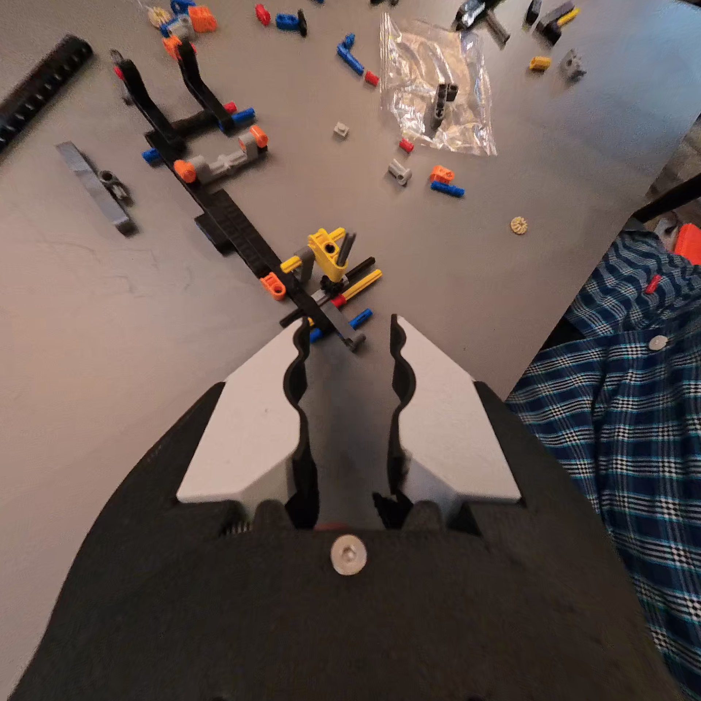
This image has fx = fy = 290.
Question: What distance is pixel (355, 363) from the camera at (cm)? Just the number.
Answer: 17.2

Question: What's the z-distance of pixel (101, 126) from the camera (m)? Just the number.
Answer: 0.166

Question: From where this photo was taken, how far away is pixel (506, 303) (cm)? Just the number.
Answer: 20.5

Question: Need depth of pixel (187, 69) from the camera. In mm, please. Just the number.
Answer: 168

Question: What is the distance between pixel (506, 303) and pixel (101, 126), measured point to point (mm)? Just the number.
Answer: 269

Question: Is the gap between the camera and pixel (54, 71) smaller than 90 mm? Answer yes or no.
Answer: No.

